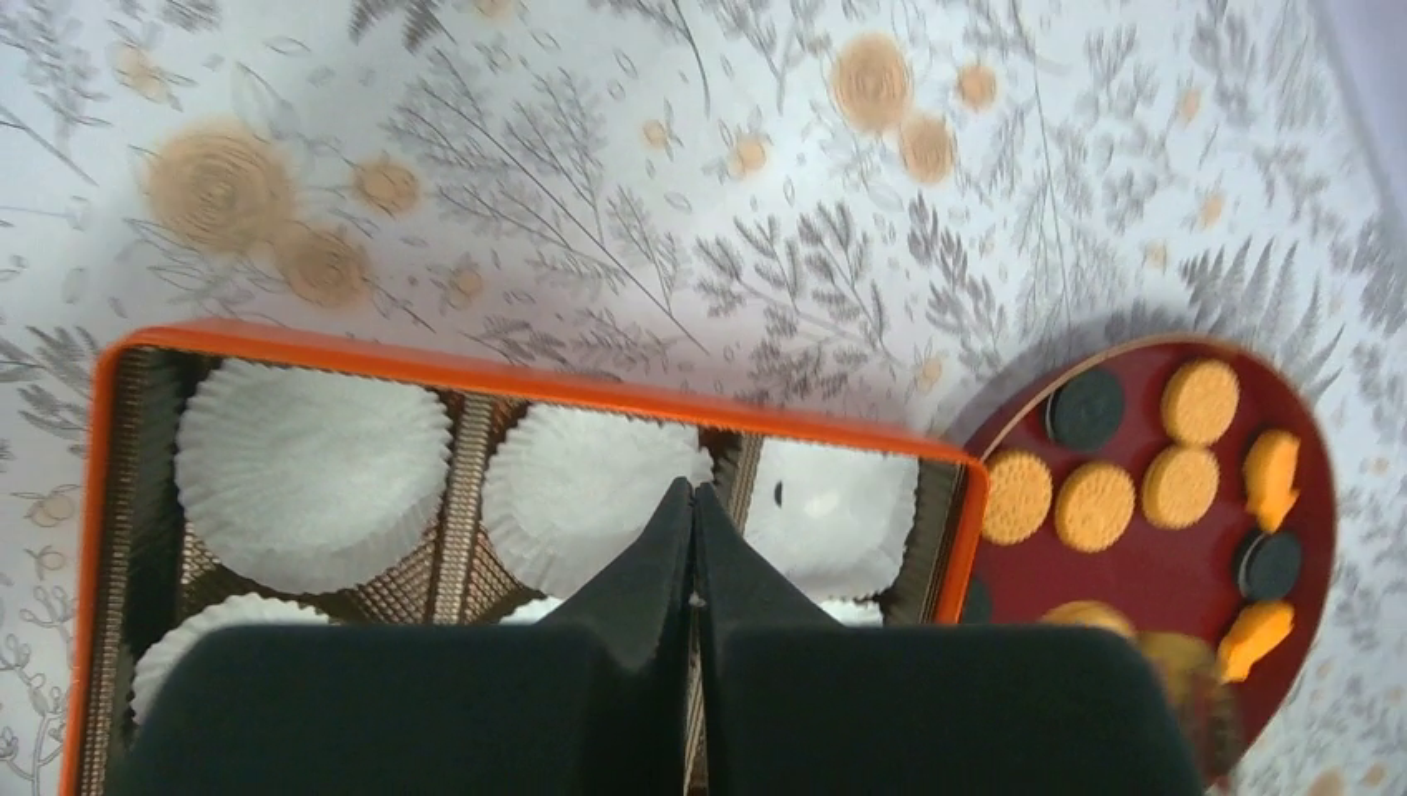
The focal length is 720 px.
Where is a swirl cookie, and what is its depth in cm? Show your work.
Position in the image: (1097, 490)
Edges: (1078, 549), (1110, 464)
Span in the image = √((1110 - 1078)² + (549 - 464)²) = 91 px
Actual span ≈ 4.9 cm
Distance = focal length × actual span / span in the image = 720 × 4.9 / 91 = 38.8 cm
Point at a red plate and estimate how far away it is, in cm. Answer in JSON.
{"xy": [1160, 576], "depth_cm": 42.4}
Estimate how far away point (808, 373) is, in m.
0.33
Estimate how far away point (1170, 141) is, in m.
0.37
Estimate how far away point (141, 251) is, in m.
0.25
